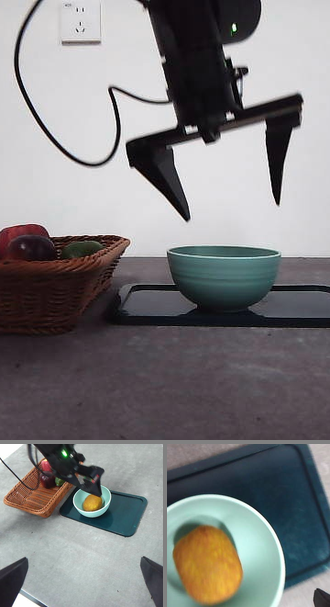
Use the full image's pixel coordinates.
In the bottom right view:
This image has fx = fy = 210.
How much does the wrist need to advance for the fingertips to be even with the mint-green bowl near [264, 539] (centimetres)? Leave out the unit. Answer: 7.5
Measured only along the gripper's pointing direction, how far away from the fingertips is the golden oval fruit near [208, 565] (centimetres)? Leave out the unit. Answer: 5.4
how to center the jaws on the mint-green bowl near [264, 539]? left or right, up or down, how much
(in centimetres) Leave out the unit. Use signs: + is right and up. Answer: 2.3, 1.0
From the jaws, how far left or right is the golden oval fruit near [208, 565] (centimetres)? Leave out the unit. Positive means right. Answer: -2.7
